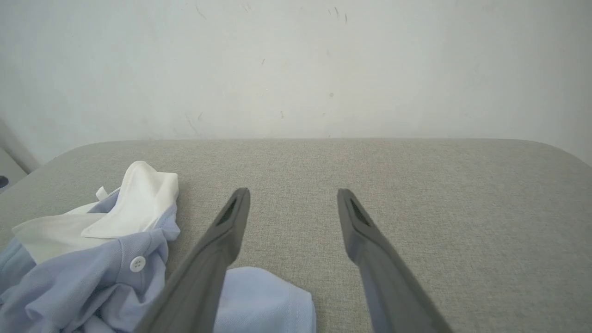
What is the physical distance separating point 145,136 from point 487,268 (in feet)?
2.651

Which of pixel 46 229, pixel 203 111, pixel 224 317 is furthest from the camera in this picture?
pixel 203 111

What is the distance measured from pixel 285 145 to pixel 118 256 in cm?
30.4

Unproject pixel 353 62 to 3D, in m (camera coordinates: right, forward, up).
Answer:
(0.125, 0.482, 0.218)

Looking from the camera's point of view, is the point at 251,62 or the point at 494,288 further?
the point at 251,62

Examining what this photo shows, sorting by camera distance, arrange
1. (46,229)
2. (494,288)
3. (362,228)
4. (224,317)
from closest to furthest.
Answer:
(362,228) → (224,317) → (494,288) → (46,229)

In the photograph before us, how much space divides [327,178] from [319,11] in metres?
0.329

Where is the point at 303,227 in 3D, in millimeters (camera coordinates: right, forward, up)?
(9, 255, -69)

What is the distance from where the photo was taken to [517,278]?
19.4cm

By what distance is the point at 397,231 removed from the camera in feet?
0.802

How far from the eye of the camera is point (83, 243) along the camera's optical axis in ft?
0.735

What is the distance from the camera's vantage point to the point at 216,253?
7.3 cm

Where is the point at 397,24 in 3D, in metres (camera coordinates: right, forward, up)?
(0.197, 0.428, 0.269)

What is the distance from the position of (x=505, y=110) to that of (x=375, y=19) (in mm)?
367

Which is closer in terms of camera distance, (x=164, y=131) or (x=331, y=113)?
(x=331, y=113)

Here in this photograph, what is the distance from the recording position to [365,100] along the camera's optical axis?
0.531 meters

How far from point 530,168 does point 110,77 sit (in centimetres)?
89.2

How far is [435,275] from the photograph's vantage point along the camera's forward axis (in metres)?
0.203

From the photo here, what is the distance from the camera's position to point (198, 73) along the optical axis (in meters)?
0.538

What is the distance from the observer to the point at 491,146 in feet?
1.260

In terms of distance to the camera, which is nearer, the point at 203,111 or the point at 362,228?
the point at 362,228

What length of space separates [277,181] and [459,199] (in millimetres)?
234

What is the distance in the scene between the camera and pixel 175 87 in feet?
1.864
